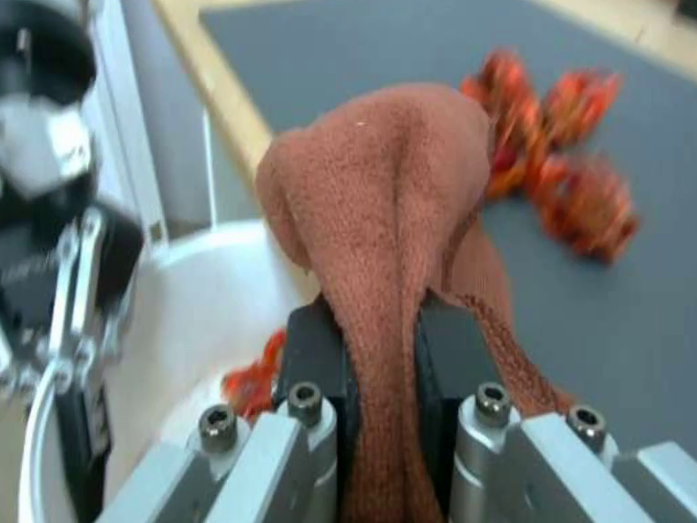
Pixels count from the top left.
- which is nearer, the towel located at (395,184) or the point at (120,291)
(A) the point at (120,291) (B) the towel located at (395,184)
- B
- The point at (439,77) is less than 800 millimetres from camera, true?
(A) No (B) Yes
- B
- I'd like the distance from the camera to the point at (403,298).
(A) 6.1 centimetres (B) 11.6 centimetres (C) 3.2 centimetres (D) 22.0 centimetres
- B
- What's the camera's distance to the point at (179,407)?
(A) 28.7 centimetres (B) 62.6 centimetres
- A
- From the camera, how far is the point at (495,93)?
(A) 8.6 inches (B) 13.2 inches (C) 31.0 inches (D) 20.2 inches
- B
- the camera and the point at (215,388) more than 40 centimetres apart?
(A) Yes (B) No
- B
